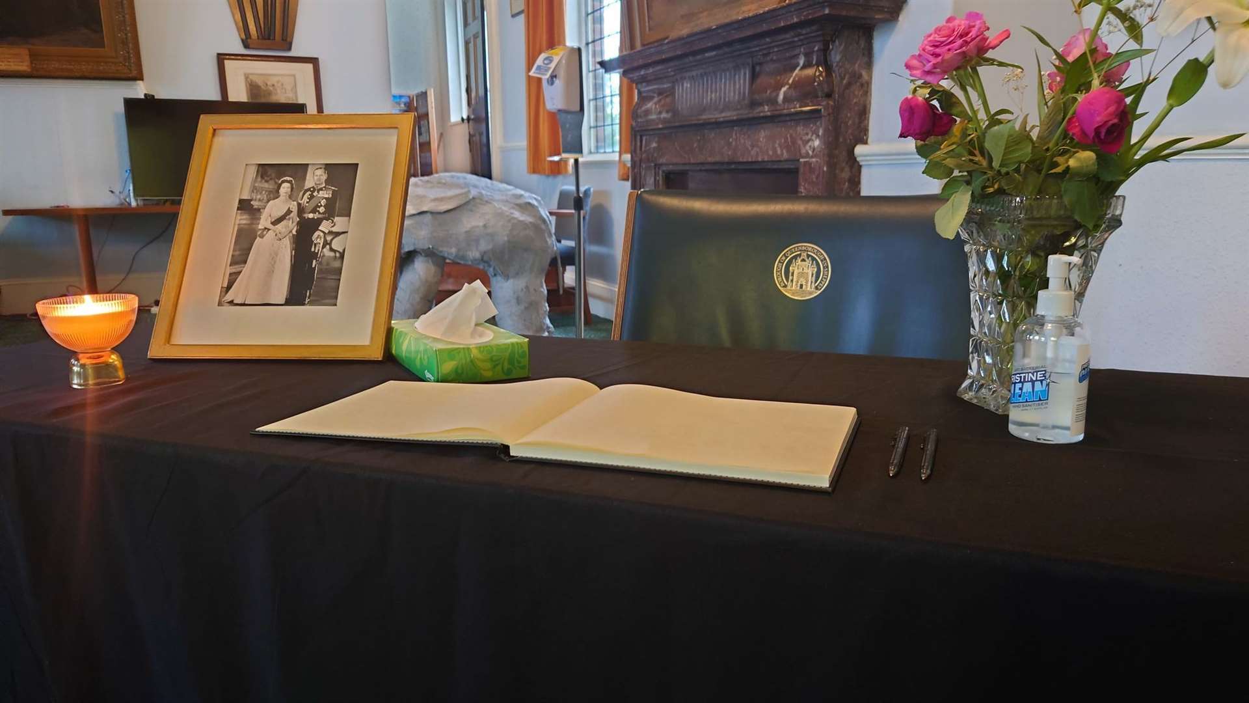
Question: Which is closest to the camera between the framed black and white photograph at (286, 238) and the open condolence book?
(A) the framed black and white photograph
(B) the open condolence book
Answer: B

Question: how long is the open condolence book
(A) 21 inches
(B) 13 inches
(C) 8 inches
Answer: A

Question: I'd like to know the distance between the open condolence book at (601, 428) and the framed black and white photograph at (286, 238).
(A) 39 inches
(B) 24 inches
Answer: B

